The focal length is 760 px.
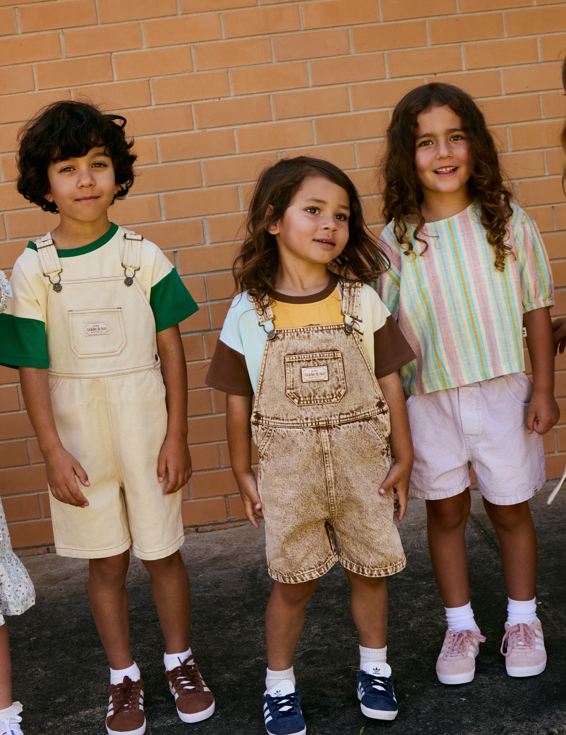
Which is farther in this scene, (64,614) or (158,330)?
(64,614)

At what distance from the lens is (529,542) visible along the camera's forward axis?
2502 millimetres

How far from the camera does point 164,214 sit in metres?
3.61

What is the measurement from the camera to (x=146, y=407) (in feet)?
7.76

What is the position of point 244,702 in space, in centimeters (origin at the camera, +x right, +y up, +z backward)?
(-12, -106, -240)

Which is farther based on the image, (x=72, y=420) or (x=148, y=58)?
(x=148, y=58)

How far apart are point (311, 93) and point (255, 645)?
2.45 metres

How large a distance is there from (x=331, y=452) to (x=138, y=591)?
1494mm

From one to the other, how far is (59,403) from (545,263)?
1.62 m

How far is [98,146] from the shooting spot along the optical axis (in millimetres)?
2420

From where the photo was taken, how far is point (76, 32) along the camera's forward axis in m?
3.50

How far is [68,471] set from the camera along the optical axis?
2.27 metres

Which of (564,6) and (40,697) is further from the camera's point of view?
(564,6)

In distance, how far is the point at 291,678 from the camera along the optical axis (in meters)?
2.30

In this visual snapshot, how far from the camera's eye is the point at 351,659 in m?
2.58

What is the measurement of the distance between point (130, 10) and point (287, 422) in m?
2.35

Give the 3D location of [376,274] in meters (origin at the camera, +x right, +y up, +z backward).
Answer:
(0.29, 0.29, -2.36)

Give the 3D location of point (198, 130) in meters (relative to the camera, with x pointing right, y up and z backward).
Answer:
(-0.40, 1.12, -3.57)

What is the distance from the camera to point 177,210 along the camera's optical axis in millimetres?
3607

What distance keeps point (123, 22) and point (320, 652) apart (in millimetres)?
2860

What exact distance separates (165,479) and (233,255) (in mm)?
1523
